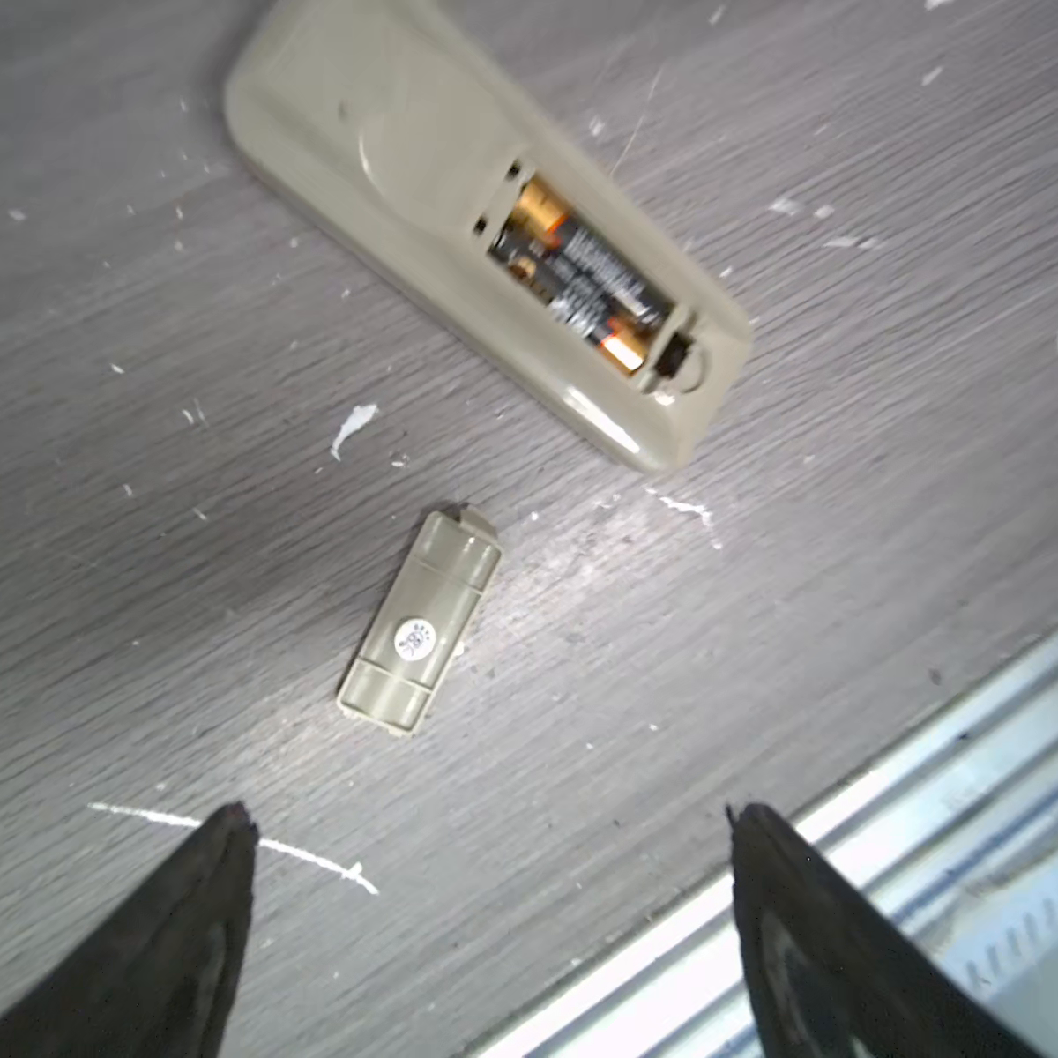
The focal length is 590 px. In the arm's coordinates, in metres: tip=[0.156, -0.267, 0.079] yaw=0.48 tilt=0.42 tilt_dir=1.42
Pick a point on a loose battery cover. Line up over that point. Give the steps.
Loose battery cover: at (419, 622)
Going straight down, the gripper lands at: (413, 670)
Offset right in the image ~ 0.001 m
Offset up in the image ~ 0.013 m
Image right, in the arm's axes = (cos(yaw), sin(yaw)) = (cos(0.48), sin(0.48)) = (0.887, 0.462)
Image up, in the arm's axes = (-sin(yaw), cos(yaw)) = (-0.462, 0.887)
Move = offset right * image right + offset up * image up = 0.001 * (0.887, 0.462) + 0.013 * (-0.462, 0.887) = (-0.005, 0.012) m
Goal = tip + move = (0.156, -0.267) + (-0.005, 0.012) = (0.151, -0.255) m
Length of the move = sqrt((-0.005)**2 + 0.012**2) = 0.013 m
Lined up before the move (within 0.02 m)? 0.013 < 0.02, so yes
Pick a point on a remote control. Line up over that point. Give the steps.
Remote control: at (407, 146)
Going straight down, the gripper lands at: (413, 670)
Offset right in the image ~ -0.003 m
Offset up in the image ~ 0.116 m
Image right, in the arm's axes = (cos(yaw), sin(yaw)) = (cos(0.48), sin(0.48)) = (0.887, 0.462)
Image up, in the arm's axes = (-sin(yaw), cos(yaw)) = (-0.462, 0.887)
Move = offset right * image right + offset up * image up = -0.003 * (0.887, 0.462) + 0.116 * (-0.462, 0.887) = (-0.056, 0.102) m
Goal = tip + move = (0.156, -0.267) + (-0.056, 0.102) = (0.100, -0.165) m
Length of the move = sqrt((-0.056)**2 + 0.102**2) = 0.116 m
Lined up before the move (within 0.02 m)? 0.116 >= 0.02, so no
